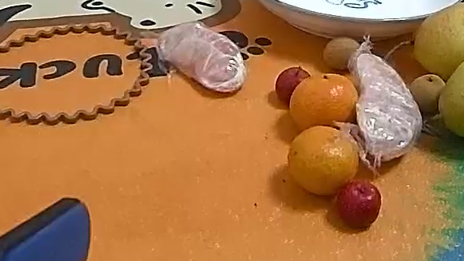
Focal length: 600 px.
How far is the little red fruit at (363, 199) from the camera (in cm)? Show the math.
Real size ≈ 2.8 cm
Edge pixels: (340, 223), (376, 186)
Size in the image = √((376 − 340)² + (223 − 186)²) = 52 px
Depth = focal length × real size / size in the image = 600 × 2.8 / 52 = 32.3 cm
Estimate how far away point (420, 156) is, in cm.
37.6
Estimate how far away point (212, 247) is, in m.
0.305
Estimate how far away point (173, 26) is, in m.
0.454
